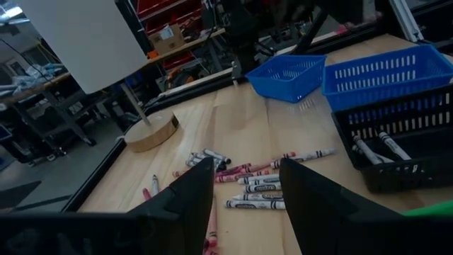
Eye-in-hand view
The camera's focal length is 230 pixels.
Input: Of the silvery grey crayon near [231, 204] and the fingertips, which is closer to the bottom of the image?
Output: The silvery grey crayon near [231, 204] is nearer the bottom of the image than the fingertips.
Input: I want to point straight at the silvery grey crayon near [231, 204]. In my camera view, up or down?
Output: Down, as the camera sees it.
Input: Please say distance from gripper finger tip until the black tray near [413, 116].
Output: About 11.1 inches.
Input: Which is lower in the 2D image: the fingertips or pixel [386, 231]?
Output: Pixel [386, 231] is lower in the 2D image.
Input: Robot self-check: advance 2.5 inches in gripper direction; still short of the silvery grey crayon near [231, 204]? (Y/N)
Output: Y
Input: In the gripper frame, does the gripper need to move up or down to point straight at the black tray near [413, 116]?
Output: The gripper should go down.
